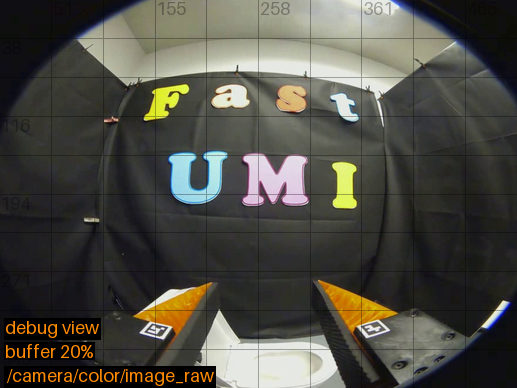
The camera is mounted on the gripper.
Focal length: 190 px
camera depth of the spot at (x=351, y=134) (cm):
111
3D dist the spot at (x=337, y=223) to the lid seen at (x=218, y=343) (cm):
91
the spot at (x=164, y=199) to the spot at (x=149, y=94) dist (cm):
96
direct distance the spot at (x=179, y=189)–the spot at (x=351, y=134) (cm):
112
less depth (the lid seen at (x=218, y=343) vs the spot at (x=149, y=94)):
lid seen at (x=218, y=343)
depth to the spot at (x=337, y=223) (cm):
101
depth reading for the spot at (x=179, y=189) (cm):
96
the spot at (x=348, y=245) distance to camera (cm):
101
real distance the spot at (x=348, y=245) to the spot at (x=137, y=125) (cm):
161
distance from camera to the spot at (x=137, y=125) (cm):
103
